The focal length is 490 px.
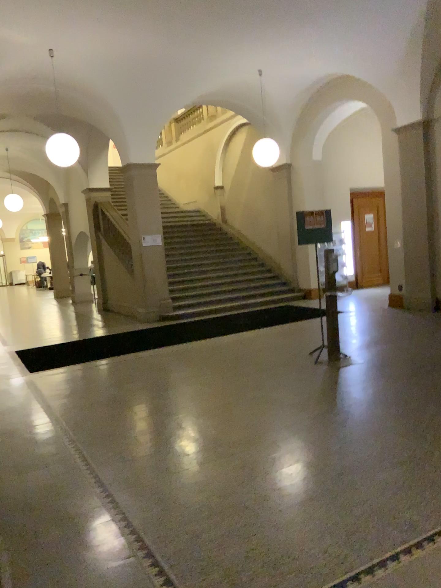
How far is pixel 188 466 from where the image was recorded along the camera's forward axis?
333cm

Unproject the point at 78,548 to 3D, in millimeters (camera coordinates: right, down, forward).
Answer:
(-719, 1330, 2494)

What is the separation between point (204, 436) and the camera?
12.6 feet

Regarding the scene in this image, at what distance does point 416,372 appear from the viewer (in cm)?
494

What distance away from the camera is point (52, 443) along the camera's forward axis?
3924 mm

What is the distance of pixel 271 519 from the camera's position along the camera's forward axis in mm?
2631

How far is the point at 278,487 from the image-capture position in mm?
2963

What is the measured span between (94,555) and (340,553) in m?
1.20

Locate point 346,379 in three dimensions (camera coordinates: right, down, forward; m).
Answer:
(1.28, 0.92, 4.95)

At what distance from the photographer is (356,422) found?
3.86 m

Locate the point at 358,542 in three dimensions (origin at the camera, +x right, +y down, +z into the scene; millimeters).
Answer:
(675, 1237, 2383)

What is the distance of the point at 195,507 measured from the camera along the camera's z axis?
2.80 m

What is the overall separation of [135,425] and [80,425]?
0.51 metres

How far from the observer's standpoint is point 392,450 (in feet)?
11.0

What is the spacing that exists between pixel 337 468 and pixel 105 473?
60.5 inches
